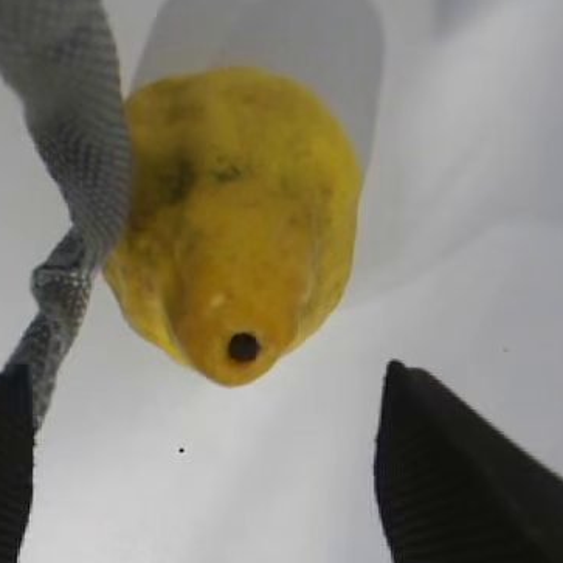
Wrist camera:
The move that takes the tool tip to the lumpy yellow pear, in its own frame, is 0.01 m right, 0.01 m up and 0.03 m forward.
